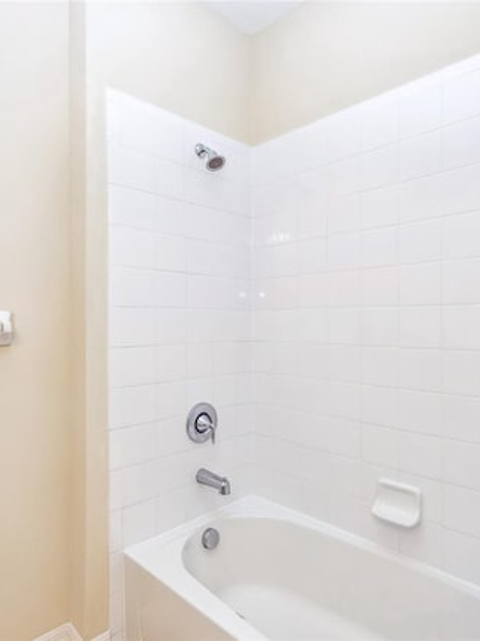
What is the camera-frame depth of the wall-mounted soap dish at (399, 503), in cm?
147.0
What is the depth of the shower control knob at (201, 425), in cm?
172.3
